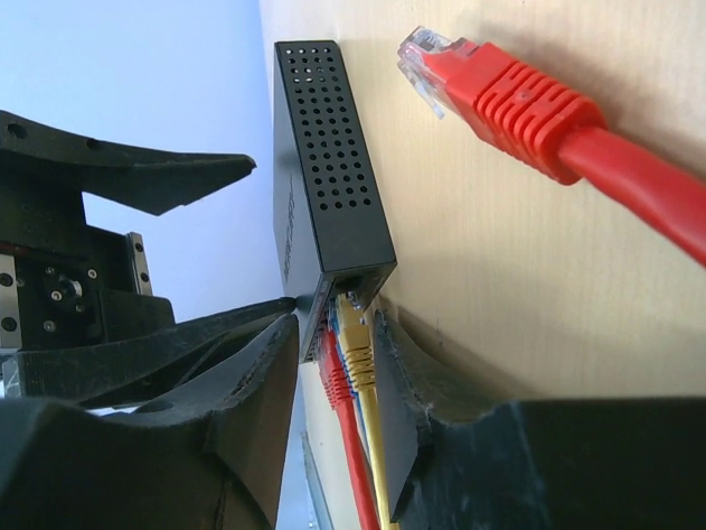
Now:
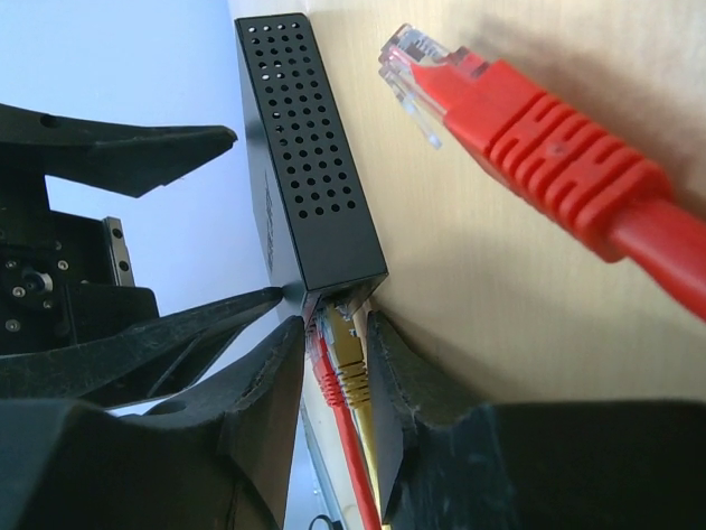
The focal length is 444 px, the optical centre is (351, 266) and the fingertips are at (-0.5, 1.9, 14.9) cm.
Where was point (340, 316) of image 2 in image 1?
[350, 305]
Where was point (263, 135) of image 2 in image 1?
[292, 143]
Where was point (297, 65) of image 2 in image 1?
[326, 82]
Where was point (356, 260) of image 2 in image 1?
[368, 248]
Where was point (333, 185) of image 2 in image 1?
[352, 184]
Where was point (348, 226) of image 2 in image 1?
[363, 219]
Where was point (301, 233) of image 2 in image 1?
[321, 223]
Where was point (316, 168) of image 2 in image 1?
[337, 169]
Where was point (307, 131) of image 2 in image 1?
[331, 137]
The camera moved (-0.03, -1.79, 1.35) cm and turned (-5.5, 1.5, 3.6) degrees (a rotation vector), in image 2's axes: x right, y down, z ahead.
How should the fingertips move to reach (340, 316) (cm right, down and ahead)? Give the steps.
Match in image 1: (350, 305)
Lens distortion: small
Corrected for the turn = (350, 305) rotated by (5.5, -1.5, -3.6) degrees = (340, 263)
Shift in y = 263 - 316 = -53 px
Pixels from centre = 263 - 266 = -3 px
Depth = (focal length × move down - pixels from centre × move ahead) / shift = (444 × (-1.79) - (-3) × 1.35) / (-53) = (-794.76 - (-4.05)) / (-53) = -790.71 / (-53) = 14.9 cm
Right of the camera = (x - centre x) × depth / focal length = (340 - 351) × 14.9 / 444 = -0.4 cm
Down from the camera = (y - centre y) × depth / focal length = (316 - 266) × 14.9 / 444 = 1.7 cm
From the fingertips = (right, down, depth) - fingertips = (-0.4, 1.7, 14.9) - (-0.5, 1.9, 14.9) = (0.1, -0.2, 0.0) cm
Would the fingertips close on that exact spot? yes
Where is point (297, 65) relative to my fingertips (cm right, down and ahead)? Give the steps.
Match in image 1: (326, 82)
Lens distortion: small
Corrected for the turn = (326, 82) rotated by (5.5, -1.5, -3.6) degrees = (299, 32)
Shift in y = 32 - 65 = -33 px
Pixels from centre = 32 - 266 = -234 px
Depth = (focal length × move down - pixels from centre × move ahead) / shift = (444 × (-1.79) - (-234) × 1.35) / (-33) = (-794.76 - (-315.9)) / (-33) = -478.86 / (-33) = 14.5 cm
Right of the camera = (x - centre x) × depth / focal length = (297 - 351) × 14.5 / 444 = -1.8 cm
Down from the camera = (y - centre y) × depth / focal length = (65 - 266) × 14.5 / 444 = -6.6 cm
From the fingertips = (right, down, depth) - fingertips = (-1.8, -6.6, 14.5) - (-0.5, 1.9, 14.9) = (-1.3, -8.5, -0.4) cm
Would the fingertips close on that exact spot? no
